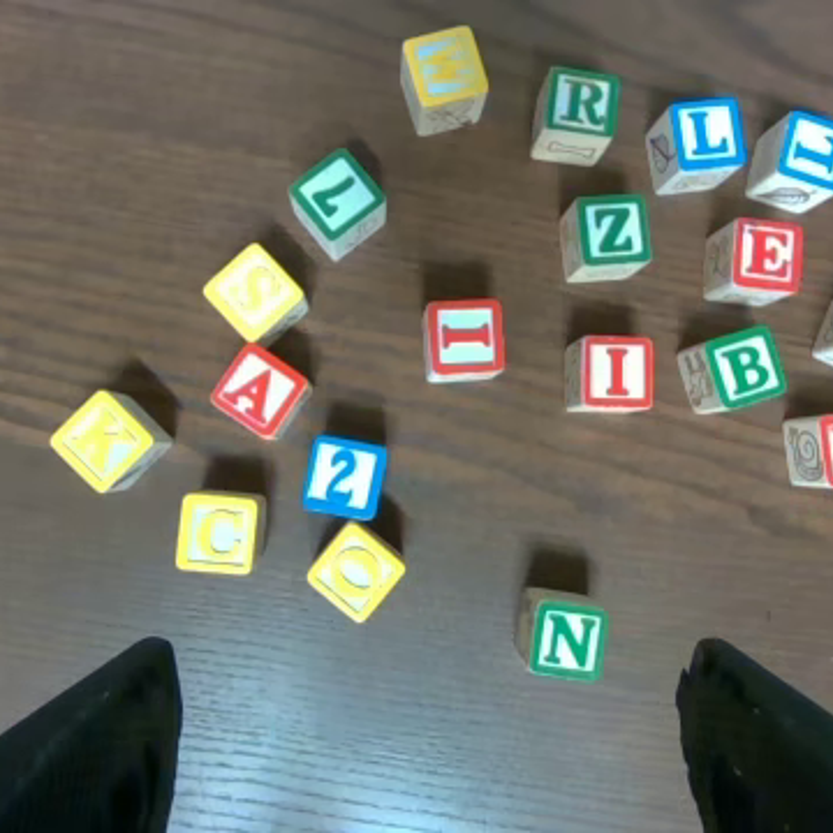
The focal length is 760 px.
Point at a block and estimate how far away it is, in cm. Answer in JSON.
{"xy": [107, 440], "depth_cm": 29.6}
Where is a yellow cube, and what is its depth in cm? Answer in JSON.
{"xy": [355, 575], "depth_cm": 30.2}
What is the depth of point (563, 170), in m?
0.347
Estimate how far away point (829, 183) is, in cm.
32.4
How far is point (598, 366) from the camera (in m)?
0.312
